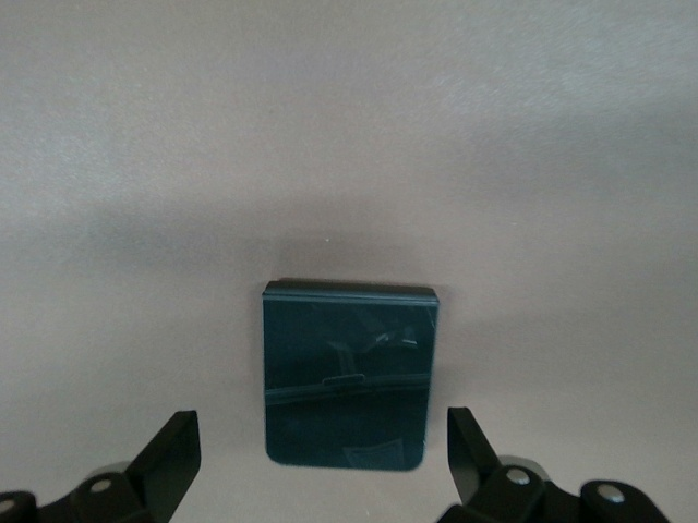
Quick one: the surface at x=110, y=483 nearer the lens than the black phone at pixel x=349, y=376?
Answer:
yes
